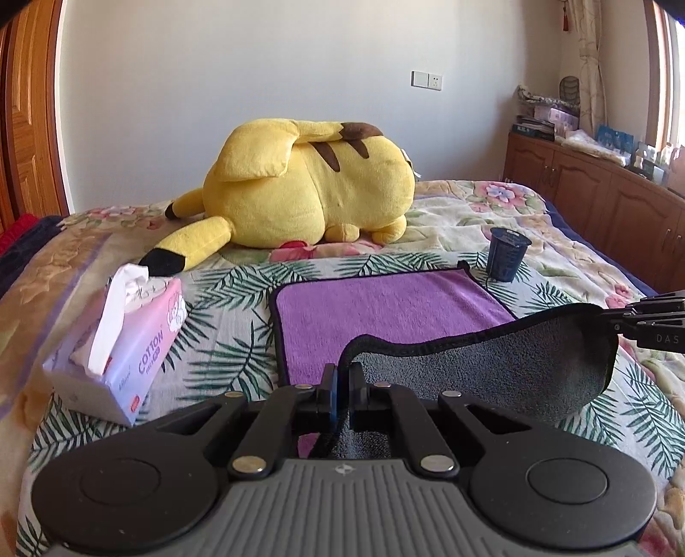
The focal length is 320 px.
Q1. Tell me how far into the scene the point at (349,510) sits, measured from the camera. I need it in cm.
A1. 4.7

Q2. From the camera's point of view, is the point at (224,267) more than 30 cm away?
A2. yes

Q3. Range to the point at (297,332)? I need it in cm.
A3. 30.2

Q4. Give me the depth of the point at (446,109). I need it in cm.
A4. 134.9

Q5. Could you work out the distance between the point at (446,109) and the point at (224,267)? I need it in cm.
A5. 145.2

